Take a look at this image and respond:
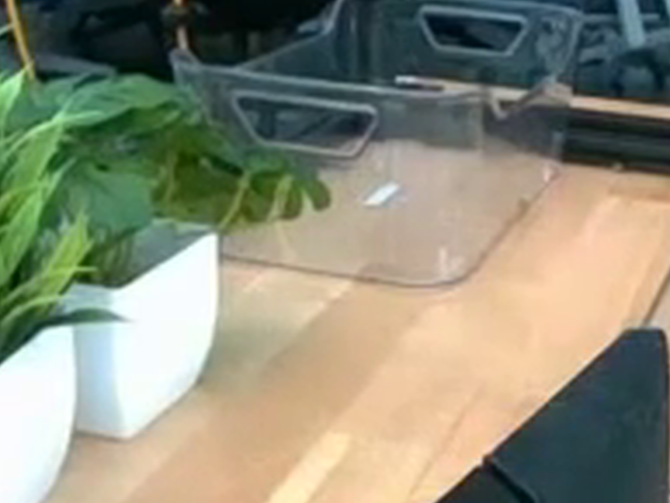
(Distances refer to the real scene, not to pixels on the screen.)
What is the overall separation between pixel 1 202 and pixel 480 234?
0.956 feet

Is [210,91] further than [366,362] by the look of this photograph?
Yes

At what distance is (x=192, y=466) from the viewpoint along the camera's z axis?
45.3 cm

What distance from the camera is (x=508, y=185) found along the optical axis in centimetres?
64.3

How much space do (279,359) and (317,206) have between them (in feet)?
0.25

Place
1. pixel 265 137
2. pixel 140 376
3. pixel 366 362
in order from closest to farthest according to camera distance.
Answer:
pixel 140 376, pixel 366 362, pixel 265 137

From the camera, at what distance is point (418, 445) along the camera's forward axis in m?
0.46

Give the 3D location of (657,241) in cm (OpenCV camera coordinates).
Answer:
(19.2, -0.5, 65.2)

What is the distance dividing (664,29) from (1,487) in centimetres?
85.5

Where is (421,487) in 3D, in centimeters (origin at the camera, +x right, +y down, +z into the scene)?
(3.4, 8.8, 42.9)

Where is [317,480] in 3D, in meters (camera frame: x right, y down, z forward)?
(-0.004, 0.085, 0.437)

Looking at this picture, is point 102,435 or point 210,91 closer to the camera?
point 102,435

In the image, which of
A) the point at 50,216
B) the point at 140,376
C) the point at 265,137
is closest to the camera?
the point at 50,216

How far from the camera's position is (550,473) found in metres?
0.07

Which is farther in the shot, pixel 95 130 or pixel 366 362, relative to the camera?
pixel 366 362

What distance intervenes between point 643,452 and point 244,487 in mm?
369

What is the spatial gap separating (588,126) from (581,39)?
0.07m

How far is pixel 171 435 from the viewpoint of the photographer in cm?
47.2

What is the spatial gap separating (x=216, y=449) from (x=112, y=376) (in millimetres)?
48

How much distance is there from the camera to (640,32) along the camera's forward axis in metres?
1.09

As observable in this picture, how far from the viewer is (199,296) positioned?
0.49m

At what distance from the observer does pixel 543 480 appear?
2.80 inches

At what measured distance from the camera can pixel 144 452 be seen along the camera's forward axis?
463 mm
